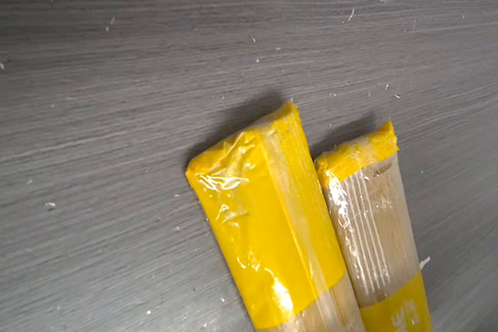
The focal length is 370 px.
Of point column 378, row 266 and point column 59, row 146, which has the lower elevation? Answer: point column 59, row 146
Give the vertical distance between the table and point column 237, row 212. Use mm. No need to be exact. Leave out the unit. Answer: 24
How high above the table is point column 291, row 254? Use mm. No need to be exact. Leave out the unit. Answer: 32
